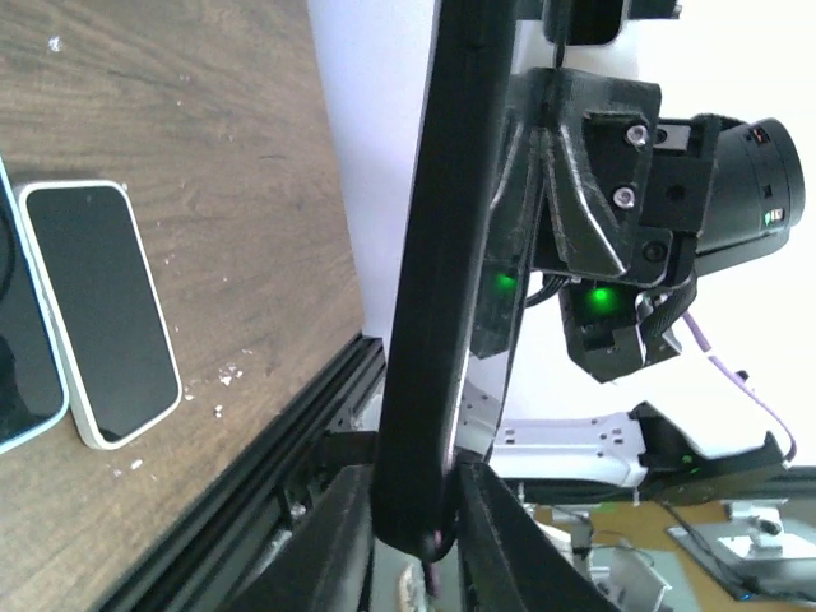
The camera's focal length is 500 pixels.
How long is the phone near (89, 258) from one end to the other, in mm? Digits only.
152

